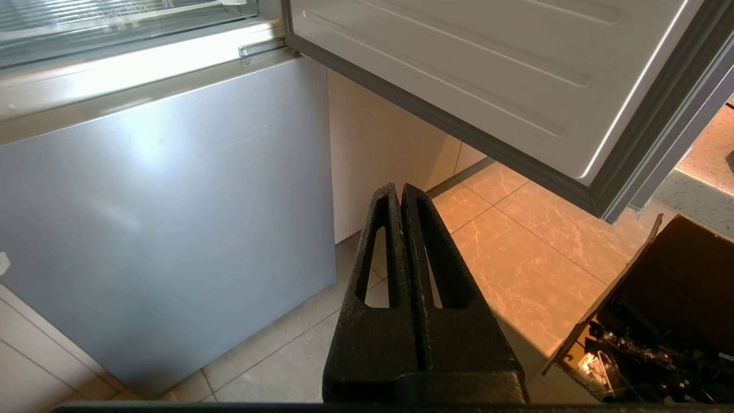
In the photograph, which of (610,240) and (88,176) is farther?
(610,240)

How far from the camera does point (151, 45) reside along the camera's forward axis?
56.5cm

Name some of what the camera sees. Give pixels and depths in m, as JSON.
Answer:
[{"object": "open cardboard box", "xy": [676, 298], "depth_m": 0.957}]

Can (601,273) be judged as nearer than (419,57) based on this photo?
No

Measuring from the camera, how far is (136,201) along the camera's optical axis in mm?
612

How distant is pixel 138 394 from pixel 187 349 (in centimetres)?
15.2

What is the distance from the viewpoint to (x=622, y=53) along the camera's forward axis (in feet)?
0.956

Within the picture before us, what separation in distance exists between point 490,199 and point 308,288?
2.614ft

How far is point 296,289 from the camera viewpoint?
1.060 metres

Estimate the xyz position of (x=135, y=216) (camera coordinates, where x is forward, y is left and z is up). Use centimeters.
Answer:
(62.5, 39.9, -1.6)

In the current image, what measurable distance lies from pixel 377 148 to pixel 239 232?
0.446 m

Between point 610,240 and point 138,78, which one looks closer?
point 138,78

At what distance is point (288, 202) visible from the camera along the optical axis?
839 mm

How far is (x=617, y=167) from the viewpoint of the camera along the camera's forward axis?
0.333m

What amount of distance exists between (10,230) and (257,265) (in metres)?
0.457

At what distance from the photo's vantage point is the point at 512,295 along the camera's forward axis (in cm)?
117.3

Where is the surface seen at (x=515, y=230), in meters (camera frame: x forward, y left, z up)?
(1.354, -0.534, -0.087)

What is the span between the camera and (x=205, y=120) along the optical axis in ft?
2.001
